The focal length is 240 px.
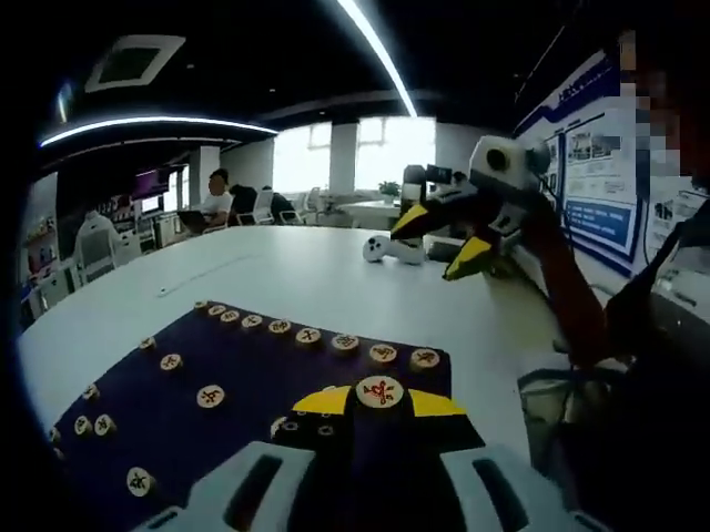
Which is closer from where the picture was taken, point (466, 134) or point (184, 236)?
point (184, 236)

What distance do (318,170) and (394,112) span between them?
2.090 metres

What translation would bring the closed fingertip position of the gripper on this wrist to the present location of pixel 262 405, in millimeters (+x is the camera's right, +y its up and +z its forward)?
(-87, -47, 34)

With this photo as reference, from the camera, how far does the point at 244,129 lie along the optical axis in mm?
3915

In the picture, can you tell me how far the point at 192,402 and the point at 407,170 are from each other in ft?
2.203

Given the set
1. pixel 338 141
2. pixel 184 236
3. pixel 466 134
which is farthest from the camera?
pixel 338 141

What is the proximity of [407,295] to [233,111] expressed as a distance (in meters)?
5.152

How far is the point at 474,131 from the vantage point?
359.0cm

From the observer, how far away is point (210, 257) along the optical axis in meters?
0.549

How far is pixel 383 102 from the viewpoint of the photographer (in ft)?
11.394

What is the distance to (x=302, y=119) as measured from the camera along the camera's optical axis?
409.0cm

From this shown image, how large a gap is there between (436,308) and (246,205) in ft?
12.073

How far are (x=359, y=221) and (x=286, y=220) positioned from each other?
194.7 centimetres

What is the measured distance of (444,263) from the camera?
0.535 meters

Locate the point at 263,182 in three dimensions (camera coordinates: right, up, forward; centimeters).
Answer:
(-273.0, 260.9, 503.9)

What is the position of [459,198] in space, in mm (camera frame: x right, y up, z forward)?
(97, 96, 234)

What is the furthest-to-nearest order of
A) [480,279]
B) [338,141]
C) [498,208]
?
[338,141] > [480,279] > [498,208]

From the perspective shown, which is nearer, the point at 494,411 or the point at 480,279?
the point at 494,411

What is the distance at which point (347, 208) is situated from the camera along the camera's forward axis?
2392mm

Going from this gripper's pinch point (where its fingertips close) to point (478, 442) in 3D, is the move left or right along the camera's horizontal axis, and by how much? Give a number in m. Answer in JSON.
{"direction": "right", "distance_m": 0.038}

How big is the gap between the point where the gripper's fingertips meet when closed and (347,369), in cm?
9.1

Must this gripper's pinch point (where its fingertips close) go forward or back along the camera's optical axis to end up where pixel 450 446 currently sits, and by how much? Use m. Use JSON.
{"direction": "back", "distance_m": 0.065}

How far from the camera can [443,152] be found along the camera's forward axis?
12.961 feet

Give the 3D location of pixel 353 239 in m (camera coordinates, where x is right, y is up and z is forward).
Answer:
(-0.058, 0.144, 0.729)

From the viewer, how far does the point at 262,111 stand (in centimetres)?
342.8

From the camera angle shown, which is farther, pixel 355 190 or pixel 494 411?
pixel 355 190

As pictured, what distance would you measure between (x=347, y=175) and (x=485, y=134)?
303.7cm
